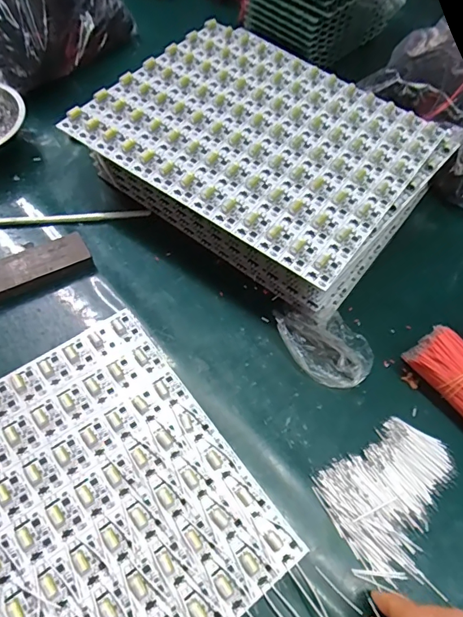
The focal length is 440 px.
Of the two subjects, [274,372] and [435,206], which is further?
[435,206]

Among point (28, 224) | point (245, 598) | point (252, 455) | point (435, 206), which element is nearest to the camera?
point (245, 598)

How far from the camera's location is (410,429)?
1.194 feet

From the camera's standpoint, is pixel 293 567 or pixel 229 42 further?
pixel 229 42

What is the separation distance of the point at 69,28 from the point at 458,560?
64.3 cm

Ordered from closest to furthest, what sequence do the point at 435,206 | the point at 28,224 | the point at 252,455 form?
1. the point at 252,455
2. the point at 28,224
3. the point at 435,206

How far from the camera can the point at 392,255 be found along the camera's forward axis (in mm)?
453

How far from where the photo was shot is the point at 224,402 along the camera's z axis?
1.199ft

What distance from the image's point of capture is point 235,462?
34.0 centimetres

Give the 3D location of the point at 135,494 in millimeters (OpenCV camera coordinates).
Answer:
(-70, 136, 321)

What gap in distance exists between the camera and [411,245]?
18.16 inches

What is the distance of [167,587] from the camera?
0.293m

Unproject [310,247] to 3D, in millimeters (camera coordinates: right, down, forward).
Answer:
(62, -48, 352)

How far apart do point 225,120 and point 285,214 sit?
0.401 ft

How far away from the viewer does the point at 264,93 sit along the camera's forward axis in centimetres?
44.2

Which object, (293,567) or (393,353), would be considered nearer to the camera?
(293,567)

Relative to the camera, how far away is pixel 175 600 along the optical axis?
0.953 ft

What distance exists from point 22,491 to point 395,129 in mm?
448

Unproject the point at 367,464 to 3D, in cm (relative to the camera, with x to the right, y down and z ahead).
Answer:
(10.5, 12.1, 34.4)

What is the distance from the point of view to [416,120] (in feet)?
1.436

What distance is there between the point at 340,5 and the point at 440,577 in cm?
57.0

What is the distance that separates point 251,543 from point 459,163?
0.410m

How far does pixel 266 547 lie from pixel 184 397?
0.126 m
